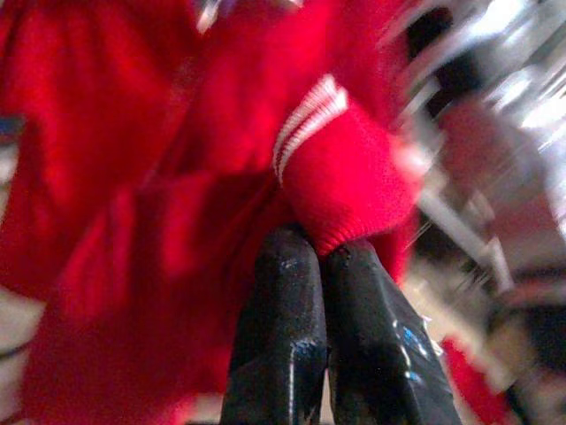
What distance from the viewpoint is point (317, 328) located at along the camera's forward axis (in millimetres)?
60

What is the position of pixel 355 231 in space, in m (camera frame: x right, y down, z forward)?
(0.015, 0.004, 0.077)

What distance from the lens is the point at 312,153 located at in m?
0.09

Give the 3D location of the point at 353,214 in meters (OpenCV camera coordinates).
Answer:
(0.014, 0.001, 0.078)

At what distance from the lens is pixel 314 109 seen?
91mm

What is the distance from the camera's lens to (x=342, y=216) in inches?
3.08

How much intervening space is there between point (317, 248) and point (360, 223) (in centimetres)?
1.1

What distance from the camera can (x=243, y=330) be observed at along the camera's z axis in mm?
63

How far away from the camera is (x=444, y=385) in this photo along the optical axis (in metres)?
0.06

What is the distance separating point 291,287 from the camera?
65 millimetres

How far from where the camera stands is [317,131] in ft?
0.29

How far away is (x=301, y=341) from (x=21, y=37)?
0.53m

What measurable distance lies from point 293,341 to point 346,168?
41mm

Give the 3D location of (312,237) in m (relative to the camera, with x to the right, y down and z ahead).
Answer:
(0.006, 0.006, 0.079)

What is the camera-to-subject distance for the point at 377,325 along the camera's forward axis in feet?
0.20
